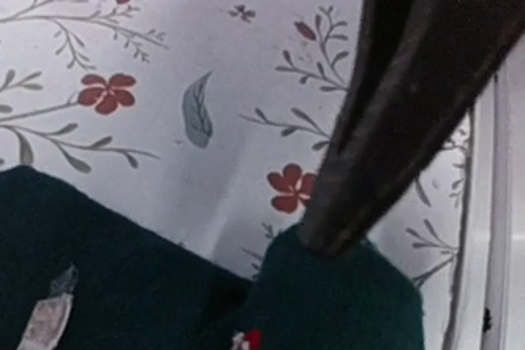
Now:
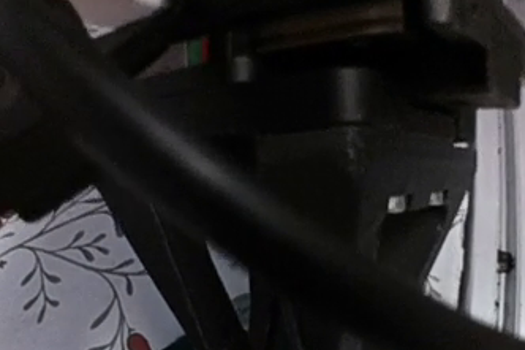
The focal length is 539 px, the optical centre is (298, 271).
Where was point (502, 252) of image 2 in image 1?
[487, 310]
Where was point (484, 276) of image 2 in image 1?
[469, 331]
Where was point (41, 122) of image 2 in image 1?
moved
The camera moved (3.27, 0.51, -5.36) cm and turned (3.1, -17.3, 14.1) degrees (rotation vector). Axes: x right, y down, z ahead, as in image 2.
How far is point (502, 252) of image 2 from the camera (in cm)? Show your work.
Match in image 1: (487, 310)
Lens distortion: too large to triangulate
Depth ≈ 19.6 cm
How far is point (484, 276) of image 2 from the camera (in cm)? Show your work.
Match in image 1: (469, 331)
Lens distortion: too large to triangulate
Depth ≈ 18.8 cm
